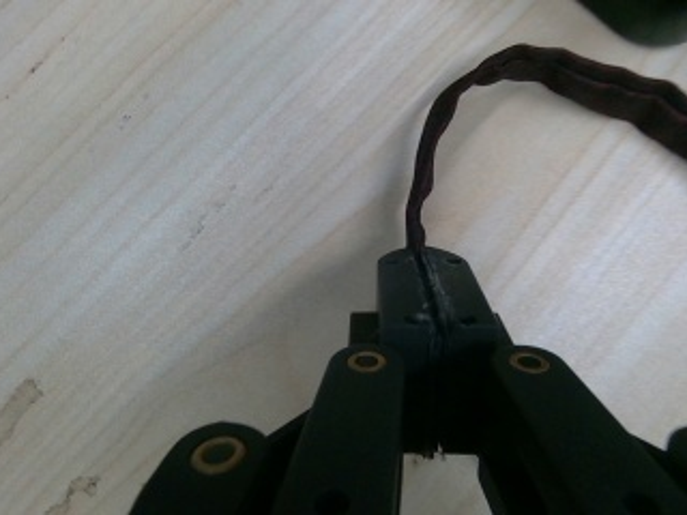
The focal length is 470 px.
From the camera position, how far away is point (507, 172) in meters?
0.116

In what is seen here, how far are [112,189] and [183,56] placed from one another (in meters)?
0.038

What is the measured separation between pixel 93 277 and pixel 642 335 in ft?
0.457

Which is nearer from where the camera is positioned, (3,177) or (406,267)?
(406,267)

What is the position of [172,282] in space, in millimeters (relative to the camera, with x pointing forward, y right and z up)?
(119, -42, -6)

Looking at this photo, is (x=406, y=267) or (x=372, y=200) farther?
(x=372, y=200)

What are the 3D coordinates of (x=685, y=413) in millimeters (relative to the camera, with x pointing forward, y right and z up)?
(113, 88, -40)

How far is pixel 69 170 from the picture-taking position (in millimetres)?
121

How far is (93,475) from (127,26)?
0.112 metres

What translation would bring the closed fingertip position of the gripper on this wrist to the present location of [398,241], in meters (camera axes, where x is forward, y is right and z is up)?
(0.004, -0.004, 0.012)

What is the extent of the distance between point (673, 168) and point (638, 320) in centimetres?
4.1

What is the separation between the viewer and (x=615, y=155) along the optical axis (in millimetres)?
116

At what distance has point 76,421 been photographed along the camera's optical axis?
4.65 inches

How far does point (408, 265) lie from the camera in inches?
3.54

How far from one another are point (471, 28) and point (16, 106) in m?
0.117

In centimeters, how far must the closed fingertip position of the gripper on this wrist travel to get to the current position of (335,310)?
2.1

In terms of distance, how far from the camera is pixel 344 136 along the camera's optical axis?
118 millimetres

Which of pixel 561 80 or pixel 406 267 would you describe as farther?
pixel 561 80

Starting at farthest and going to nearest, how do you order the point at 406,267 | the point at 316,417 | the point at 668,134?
the point at 668,134 > the point at 406,267 > the point at 316,417

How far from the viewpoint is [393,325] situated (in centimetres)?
7.7

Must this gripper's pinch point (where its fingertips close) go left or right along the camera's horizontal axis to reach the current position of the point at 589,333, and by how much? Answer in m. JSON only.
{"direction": "right", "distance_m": 0.045}

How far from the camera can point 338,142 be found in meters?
0.118

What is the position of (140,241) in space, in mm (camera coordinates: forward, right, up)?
(119, -50, 4)

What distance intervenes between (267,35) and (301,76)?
14 millimetres

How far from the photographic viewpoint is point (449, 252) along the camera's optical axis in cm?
10.6

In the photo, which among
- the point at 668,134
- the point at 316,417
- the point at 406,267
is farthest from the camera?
the point at 668,134

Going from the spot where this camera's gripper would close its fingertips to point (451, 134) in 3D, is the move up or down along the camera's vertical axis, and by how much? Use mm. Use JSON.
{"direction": "up", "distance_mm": 39}
